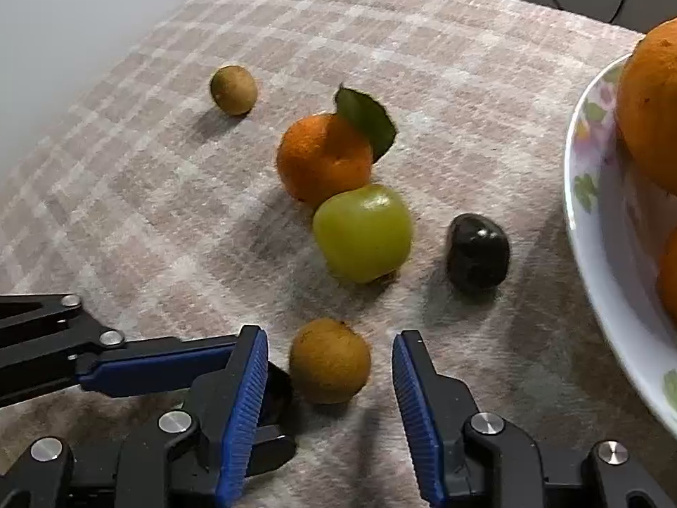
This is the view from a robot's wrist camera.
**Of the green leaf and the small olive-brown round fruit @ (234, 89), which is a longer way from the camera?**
small olive-brown round fruit

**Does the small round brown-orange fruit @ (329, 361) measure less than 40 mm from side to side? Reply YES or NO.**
YES.

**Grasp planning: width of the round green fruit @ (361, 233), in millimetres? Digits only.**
33

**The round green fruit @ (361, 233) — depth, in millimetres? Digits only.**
139

